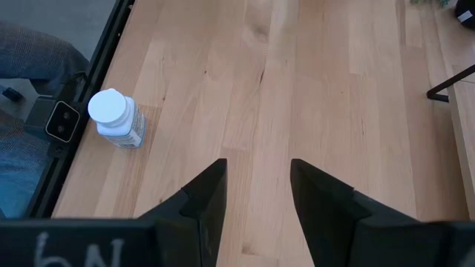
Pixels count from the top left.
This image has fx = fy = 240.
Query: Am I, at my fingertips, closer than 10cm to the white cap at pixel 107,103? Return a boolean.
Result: false
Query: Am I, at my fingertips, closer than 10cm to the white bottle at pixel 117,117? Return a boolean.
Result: false
